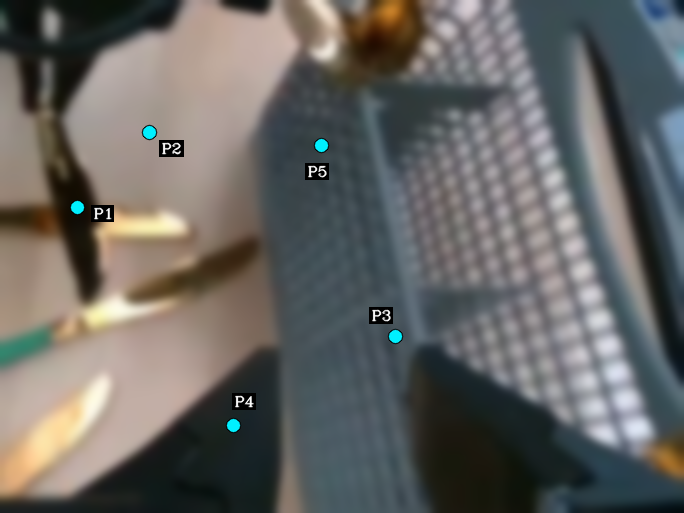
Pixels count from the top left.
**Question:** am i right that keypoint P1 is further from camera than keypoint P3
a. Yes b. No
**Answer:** a

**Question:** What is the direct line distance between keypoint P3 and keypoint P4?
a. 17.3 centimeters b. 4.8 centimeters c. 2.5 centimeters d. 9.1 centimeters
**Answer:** a

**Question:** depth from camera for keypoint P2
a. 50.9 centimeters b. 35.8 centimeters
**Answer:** b

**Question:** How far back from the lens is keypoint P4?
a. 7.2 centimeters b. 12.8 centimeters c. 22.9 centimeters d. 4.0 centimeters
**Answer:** a

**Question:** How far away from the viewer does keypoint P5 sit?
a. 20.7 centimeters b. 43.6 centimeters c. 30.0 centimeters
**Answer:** c

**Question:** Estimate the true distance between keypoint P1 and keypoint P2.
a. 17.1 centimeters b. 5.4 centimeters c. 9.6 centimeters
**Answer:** c

